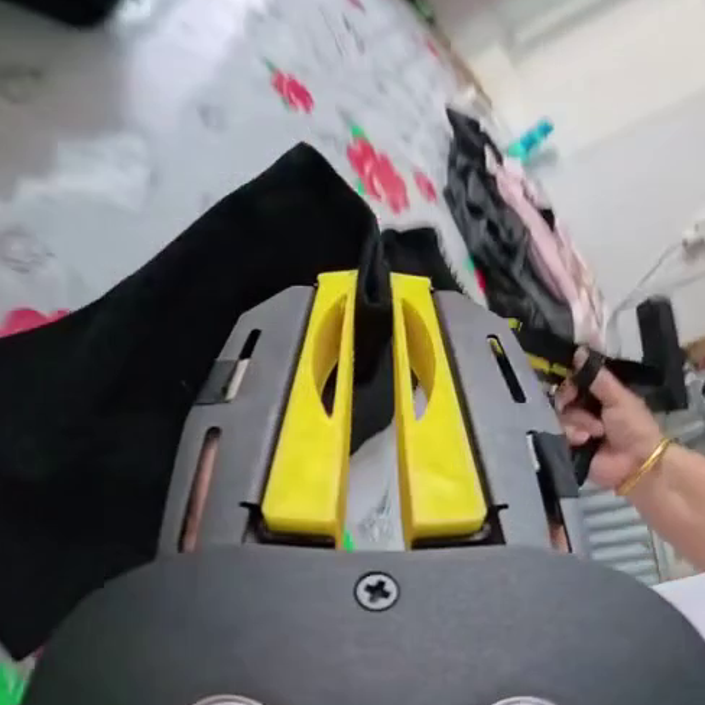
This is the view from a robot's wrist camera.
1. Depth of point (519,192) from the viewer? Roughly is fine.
106 centimetres.
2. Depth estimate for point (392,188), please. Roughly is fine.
68 centimetres.
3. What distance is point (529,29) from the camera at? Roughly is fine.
151 centimetres.
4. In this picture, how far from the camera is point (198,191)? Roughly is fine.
36 centimetres.
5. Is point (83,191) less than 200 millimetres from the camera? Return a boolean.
False
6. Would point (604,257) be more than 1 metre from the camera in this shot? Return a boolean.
True
